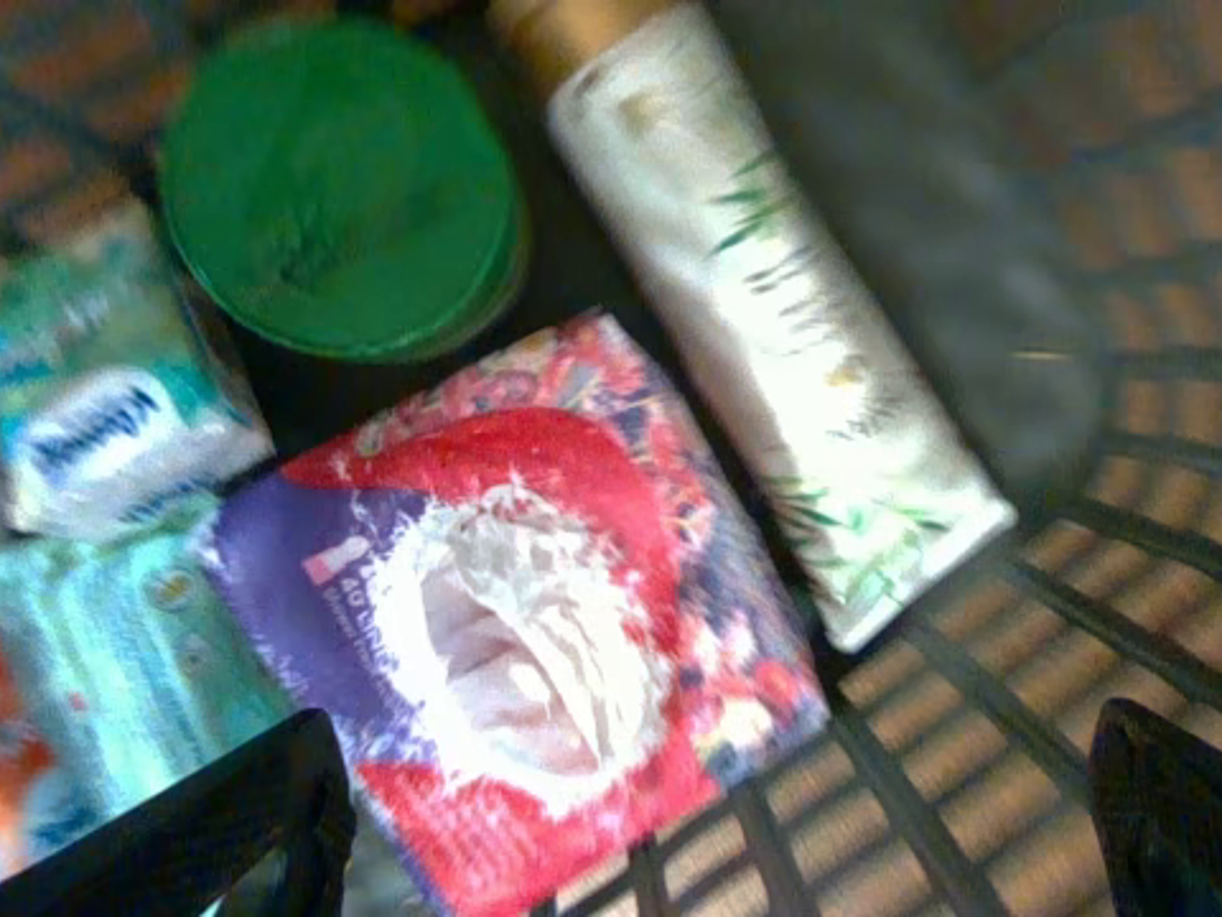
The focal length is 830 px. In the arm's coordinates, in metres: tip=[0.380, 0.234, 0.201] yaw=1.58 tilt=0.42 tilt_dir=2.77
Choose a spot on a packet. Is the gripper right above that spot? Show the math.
Packet: pixel (497, 576)
Spot straight below the gripper: (645, 563)
Error right in the picture ≈ -0.036 m
Error up in the picture ≈ -0.003 m
Picture right, in the arm's axes = (cos(yaw), sin(yaw)) = (cos(1.58), sin(1.58)) = (-0.009, 1.000)
Picture up, in the arm's axes = (-sin(yaw), cos(yaw)) = (-1.000, -0.009)
Move = error right × picture right + error up × picture up = -0.036 × (-0.009, 1.000) + (-0.003) × (-1.000, -0.009) = (0.003, -0.036) m
Goal = tip + move = (0.380, 0.234) + (0.003, -0.036) = (0.383, 0.198) m
Length of the move = √(0.003² + (-0.036)²) = 0.036 m
Lined up (within 0.02 m)? 0.036 ≥ 0.02, so no
